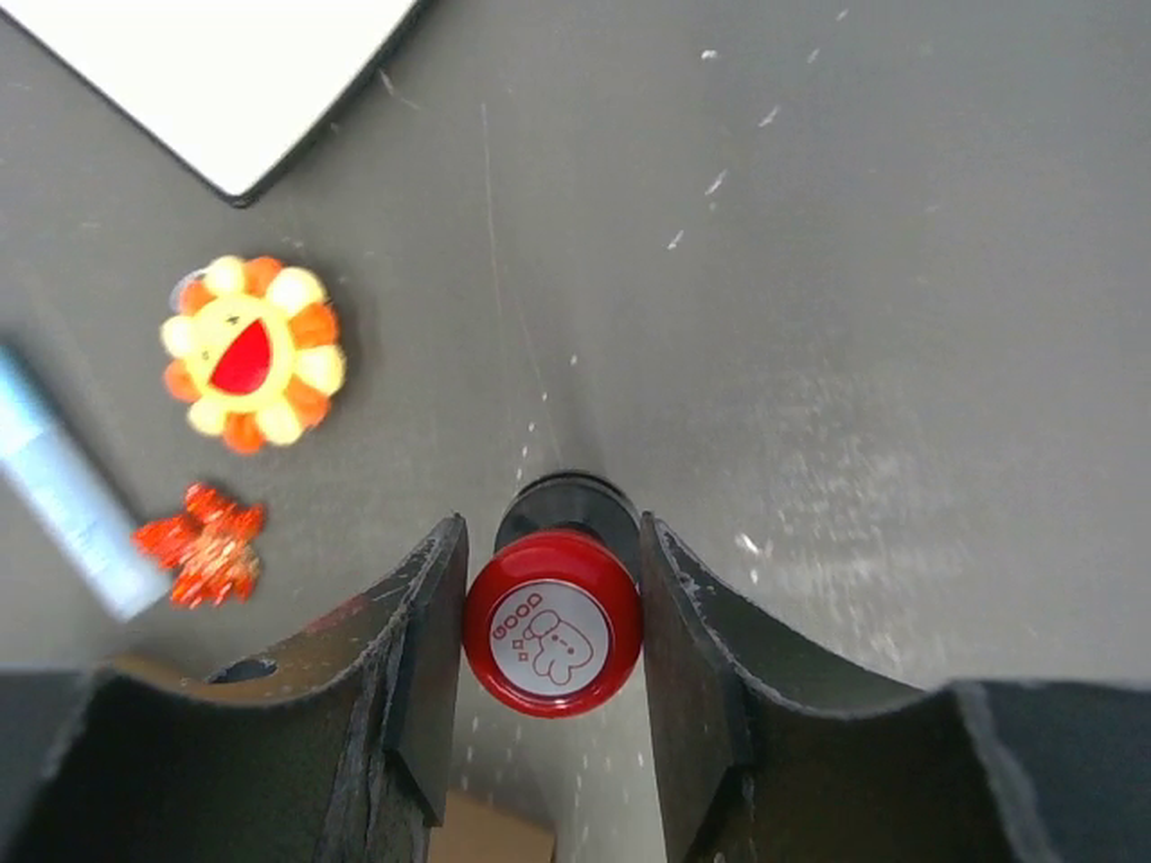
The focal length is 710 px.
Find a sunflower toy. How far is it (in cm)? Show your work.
Position in the image: (254, 333)
Edges: (233, 257), (268, 441)
Size in the image = sqrt((268 - 233)^2 + (441 - 257)^2) = 187 px
Physical size ≈ 6.3 cm
Distance = focal length * physical size / size in the image = 710 * 6.3 / 187 = 23.9 cm
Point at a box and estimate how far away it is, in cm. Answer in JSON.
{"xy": [477, 835], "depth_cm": 25.9}
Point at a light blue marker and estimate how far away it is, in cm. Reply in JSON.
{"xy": [45, 466], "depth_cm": 25.0}
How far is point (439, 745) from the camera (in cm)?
10.8
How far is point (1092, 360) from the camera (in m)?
0.226
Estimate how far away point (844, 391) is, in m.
0.235
